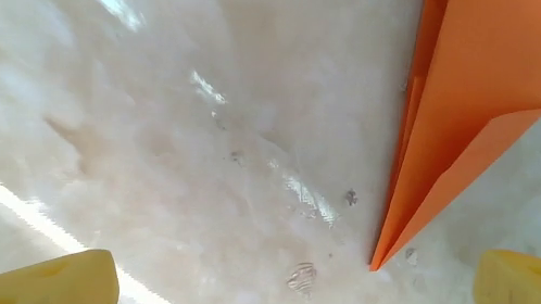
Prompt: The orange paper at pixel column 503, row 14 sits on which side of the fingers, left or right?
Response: right

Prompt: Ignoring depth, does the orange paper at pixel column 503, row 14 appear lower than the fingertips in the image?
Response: no

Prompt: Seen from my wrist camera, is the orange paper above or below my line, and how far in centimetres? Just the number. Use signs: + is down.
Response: -2.7

